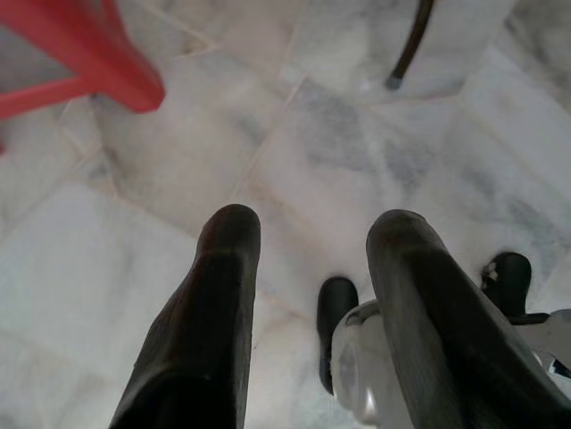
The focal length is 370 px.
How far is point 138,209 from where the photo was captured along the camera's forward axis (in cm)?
62.5

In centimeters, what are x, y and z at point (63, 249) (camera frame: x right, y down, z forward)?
(-38.7, 6.2, 62.2)

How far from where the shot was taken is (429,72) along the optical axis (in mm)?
636

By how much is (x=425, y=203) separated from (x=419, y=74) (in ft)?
0.748

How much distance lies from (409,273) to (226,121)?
0.596 m

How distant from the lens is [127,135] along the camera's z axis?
0.624 metres

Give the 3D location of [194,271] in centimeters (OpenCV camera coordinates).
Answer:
(-1.9, 1.2, 7.2)

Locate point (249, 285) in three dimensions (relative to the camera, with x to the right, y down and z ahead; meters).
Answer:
(-0.008, 0.016, 0.080)

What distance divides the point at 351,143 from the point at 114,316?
0.511 metres

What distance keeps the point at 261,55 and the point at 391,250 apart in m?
0.619

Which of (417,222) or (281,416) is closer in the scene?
(417,222)

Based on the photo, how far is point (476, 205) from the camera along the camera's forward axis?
2.099 feet

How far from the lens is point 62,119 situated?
2.035 feet

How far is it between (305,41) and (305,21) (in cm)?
3.5

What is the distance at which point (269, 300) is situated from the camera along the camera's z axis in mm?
626

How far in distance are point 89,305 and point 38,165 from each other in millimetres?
257

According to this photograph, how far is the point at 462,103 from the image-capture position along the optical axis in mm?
638

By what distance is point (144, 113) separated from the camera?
0.626 m

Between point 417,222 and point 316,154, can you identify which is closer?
point 417,222

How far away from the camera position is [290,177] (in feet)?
2.076

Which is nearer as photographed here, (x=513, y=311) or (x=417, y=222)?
(x=417, y=222)
